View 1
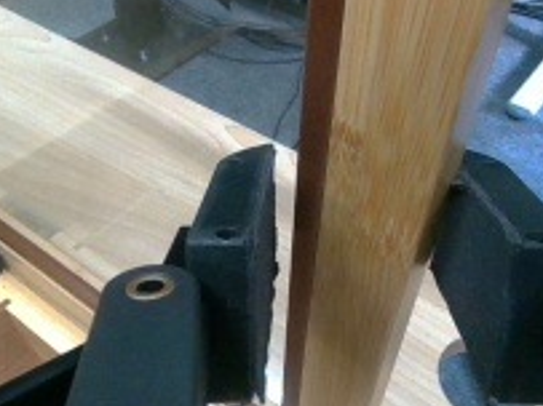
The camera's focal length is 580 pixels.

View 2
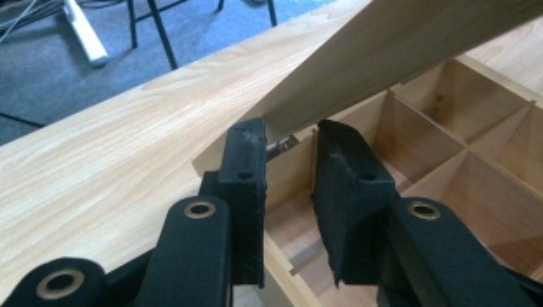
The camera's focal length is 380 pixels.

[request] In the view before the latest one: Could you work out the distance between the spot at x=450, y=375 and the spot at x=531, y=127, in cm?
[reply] I'd say 121.6 centimeters.
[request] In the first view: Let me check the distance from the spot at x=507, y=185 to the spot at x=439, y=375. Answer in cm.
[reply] Around 23.7 centimeters.
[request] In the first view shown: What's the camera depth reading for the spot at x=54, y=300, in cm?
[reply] Around 23.9 centimeters.
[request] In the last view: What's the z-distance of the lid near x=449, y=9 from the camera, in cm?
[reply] Roughly 6.3 centimeters from the viewpoint.
